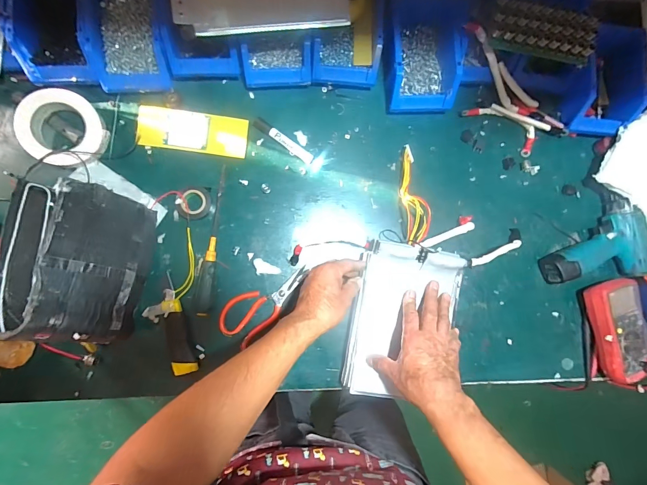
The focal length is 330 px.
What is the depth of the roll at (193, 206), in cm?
57.7
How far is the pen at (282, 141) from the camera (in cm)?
60.1
